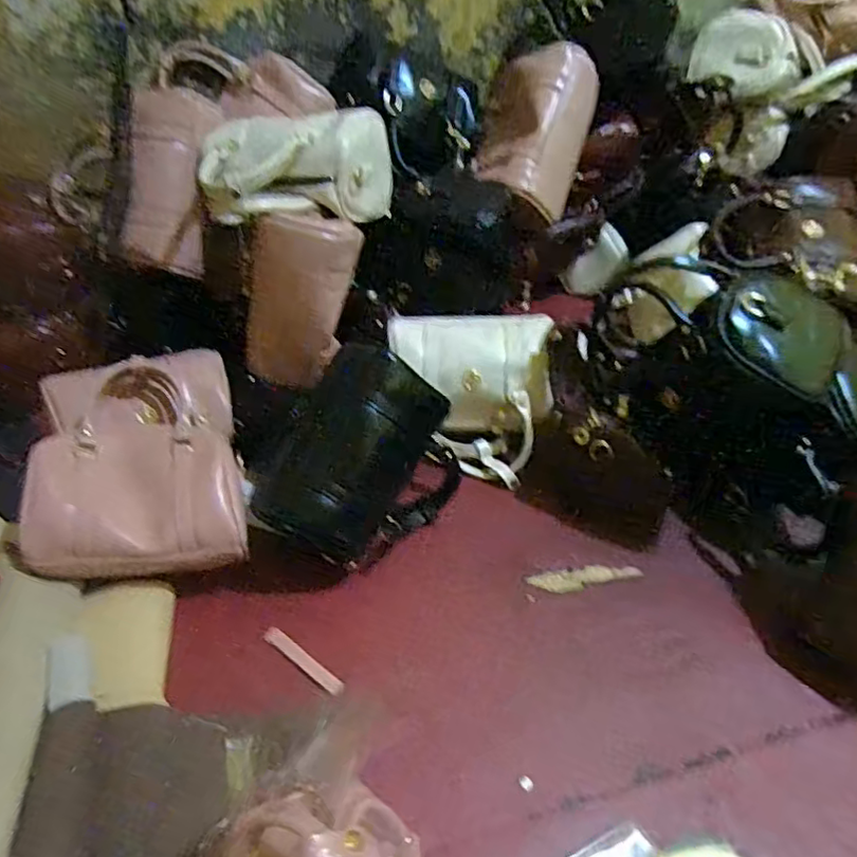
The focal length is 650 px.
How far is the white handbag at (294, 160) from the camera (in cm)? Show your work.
Endpoints: (197, 166), (392, 166)
Actual size ≈ 23.6 cm
Apparent size = 392 − 197 = 195 px
Depth = focal length × actual size ÷ apparent size = 650 × 23.6 ÷ 195 = 78.7 cm
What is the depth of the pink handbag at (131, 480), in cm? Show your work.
Endpoints: (19, 499), (246, 498)
Actual size ≈ 25.5 cm
Apparent size = √((246 − 19)² + (499 − 498)²) = 227 px
Depth = focal length × actual size ÷ apparent size = 650 × 25.5 ÷ 227 = 73.0 cm
